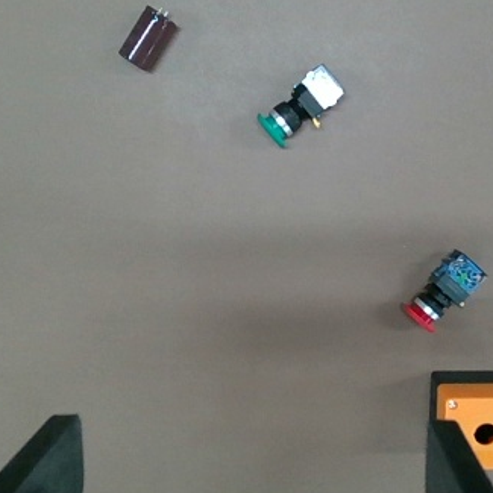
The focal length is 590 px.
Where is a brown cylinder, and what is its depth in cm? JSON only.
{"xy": [150, 37], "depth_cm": 52.3}
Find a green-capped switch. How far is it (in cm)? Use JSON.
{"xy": [302, 106], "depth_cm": 52.9}
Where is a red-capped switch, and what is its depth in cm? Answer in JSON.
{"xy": [445, 292], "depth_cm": 55.2}
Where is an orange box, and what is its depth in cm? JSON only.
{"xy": [484, 420], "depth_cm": 53.5}
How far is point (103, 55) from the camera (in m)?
0.546
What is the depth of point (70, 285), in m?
0.581
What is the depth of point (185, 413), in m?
0.601
